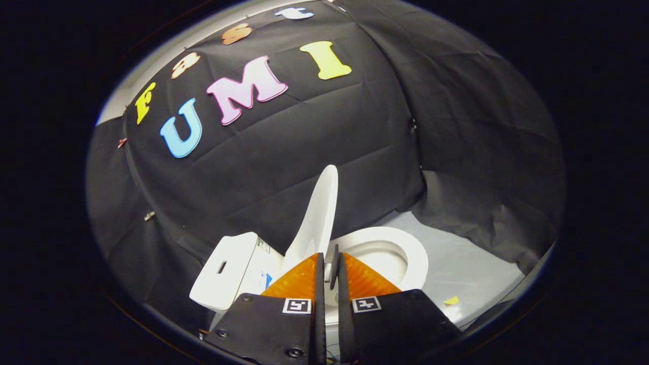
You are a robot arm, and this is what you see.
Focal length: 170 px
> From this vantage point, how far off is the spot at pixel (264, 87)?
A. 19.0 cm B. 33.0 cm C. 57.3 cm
C
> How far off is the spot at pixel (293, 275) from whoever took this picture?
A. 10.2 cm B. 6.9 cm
A
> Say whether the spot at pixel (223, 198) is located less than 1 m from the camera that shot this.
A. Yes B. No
A
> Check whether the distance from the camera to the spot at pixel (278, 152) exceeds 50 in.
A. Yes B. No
B
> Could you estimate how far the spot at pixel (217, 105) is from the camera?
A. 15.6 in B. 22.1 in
B
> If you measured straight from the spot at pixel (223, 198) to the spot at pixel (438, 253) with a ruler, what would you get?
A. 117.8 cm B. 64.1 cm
A
